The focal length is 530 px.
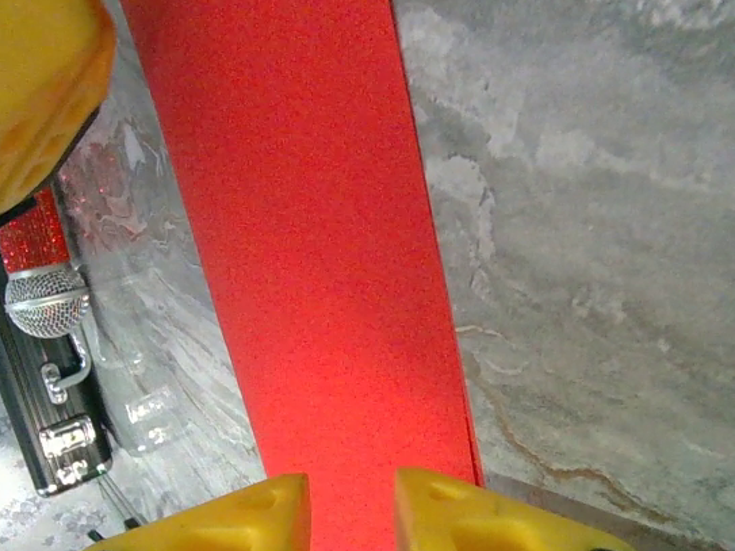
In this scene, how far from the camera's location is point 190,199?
0.571ft

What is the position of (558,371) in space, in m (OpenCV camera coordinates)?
(0.029, 0.015, 0.081)

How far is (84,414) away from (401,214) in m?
0.448

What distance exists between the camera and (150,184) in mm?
203

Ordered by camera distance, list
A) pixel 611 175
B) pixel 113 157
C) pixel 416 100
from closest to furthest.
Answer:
pixel 611 175, pixel 416 100, pixel 113 157

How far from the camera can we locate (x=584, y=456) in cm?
8.2

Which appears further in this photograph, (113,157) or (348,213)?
(113,157)

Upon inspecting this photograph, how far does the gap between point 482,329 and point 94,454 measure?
470 millimetres

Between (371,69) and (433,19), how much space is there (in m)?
0.016

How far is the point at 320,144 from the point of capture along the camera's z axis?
11.2 cm

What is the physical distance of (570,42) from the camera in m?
0.068

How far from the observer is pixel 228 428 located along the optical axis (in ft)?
0.690

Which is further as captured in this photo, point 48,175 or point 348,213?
point 48,175

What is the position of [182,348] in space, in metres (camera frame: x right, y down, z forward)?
(-0.082, 0.032, 0.230)

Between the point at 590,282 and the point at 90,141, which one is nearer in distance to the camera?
the point at 590,282

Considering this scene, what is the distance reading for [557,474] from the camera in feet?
0.285

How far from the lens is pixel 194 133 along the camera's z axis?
0.157 meters

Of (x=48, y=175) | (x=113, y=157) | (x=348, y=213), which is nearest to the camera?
(x=348, y=213)

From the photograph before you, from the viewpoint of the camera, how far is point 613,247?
0.070 metres

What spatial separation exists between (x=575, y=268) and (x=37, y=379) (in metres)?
0.464

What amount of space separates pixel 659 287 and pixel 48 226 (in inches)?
14.36

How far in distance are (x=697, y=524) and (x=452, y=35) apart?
0.077 metres

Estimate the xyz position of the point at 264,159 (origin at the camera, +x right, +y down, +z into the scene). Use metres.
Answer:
(-0.025, -0.029, 0.130)
